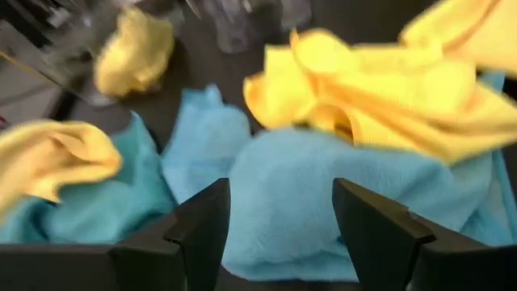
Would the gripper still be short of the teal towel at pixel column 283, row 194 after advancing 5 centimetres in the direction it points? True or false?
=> False
